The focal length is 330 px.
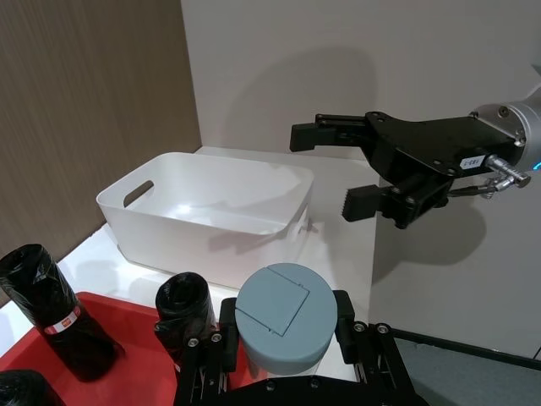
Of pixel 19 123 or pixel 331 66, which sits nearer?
pixel 19 123

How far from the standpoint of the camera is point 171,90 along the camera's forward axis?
0.779 m

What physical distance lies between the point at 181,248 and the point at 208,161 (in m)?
0.202

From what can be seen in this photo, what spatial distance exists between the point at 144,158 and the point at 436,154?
25.45 inches

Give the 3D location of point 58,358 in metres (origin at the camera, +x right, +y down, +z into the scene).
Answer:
(-0.234, 0.174, 0.361)

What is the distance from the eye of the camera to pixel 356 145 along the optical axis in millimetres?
251

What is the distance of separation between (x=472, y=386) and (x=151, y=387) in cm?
110.5

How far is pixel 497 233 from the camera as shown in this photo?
0.856m

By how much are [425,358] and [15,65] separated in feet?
4.352

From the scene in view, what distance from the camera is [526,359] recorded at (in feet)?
3.472

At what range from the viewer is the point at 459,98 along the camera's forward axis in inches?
27.76

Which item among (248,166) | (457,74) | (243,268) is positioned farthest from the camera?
(457,74)

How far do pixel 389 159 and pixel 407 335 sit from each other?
1123 mm

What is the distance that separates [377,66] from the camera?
71.5 centimetres

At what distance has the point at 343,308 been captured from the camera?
0.546ft

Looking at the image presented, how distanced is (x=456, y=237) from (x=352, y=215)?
0.855m

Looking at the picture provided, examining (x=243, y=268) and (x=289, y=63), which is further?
(x=289, y=63)

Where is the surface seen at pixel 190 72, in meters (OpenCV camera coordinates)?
(-0.206, -0.321, 0.842)

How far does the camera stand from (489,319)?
100.4cm

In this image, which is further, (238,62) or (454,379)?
(454,379)

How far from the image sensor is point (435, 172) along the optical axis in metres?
0.190

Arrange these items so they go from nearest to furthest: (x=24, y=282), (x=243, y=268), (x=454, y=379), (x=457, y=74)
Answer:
(x=24, y=282) → (x=243, y=268) → (x=457, y=74) → (x=454, y=379)

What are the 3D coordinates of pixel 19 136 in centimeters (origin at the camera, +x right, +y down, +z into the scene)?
(-35.4, -8.7, 46.1)
